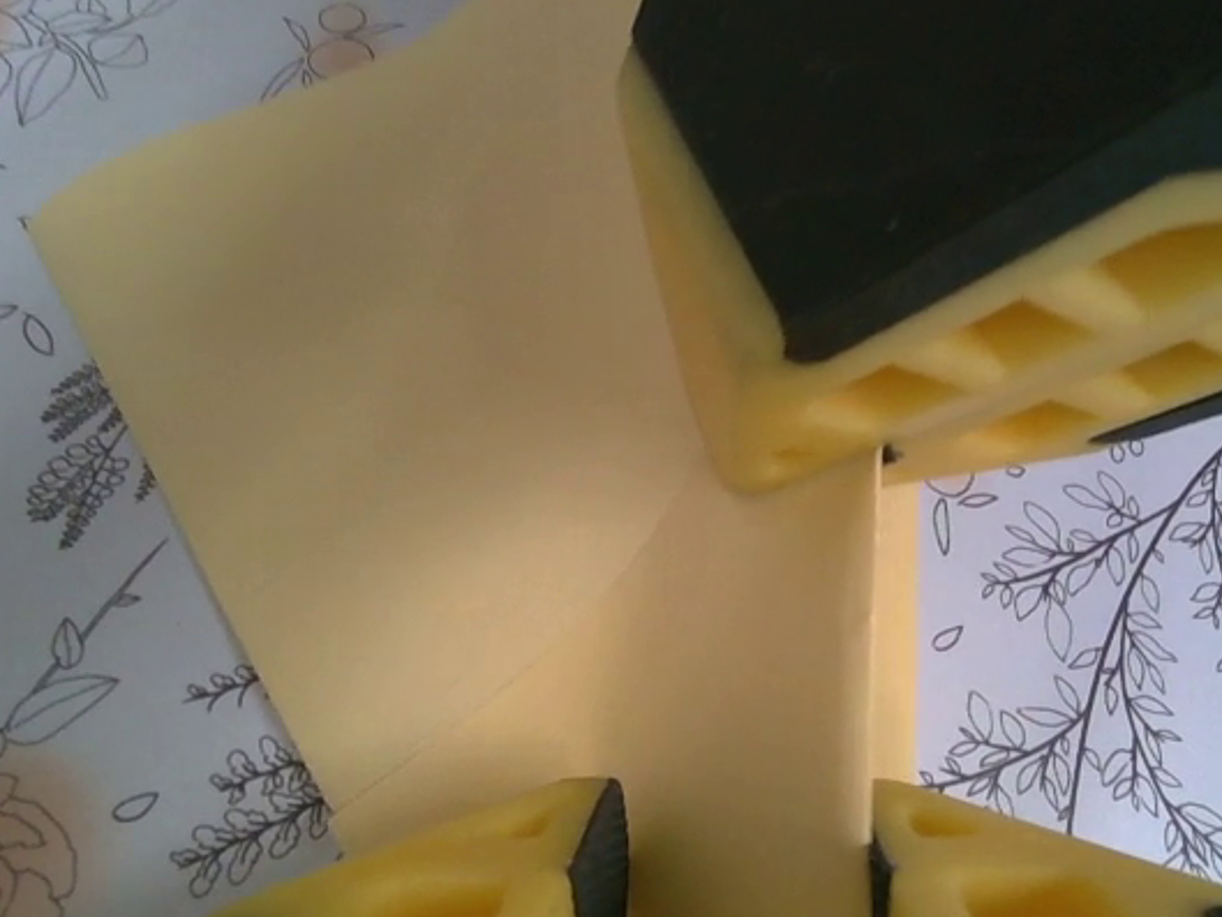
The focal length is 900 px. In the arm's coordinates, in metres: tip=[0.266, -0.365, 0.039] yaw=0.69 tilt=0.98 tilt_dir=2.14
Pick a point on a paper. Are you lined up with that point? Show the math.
Paper: at (407, 375)
Spot straight below the gripper: (732, 820)
Error right in the image ≈ -0.044 m
Error up in the image ≈ 0.064 m
Image right, in the arm's axes = (cos(yaw), sin(yaw)) = (cos(0.69), sin(0.69)) = (0.771, 0.637)
Image up, in the arm's axes = (-sin(yaw), cos(yaw)) = (-0.637, 0.771)
Move = error right * image right + error up * image up = -0.044 * (0.771, 0.637) + 0.064 * (-0.637, 0.771) = (-0.075, 0.021) m
Target = tip + move = (0.266, -0.365) + (-0.075, 0.021) = (0.191, -0.344) m
Distance to move = sqrt((-0.075)^2 + 0.021^2) = 0.078 m
Lined up (within 0.02 m)? 0.078 >= 0.02, so no
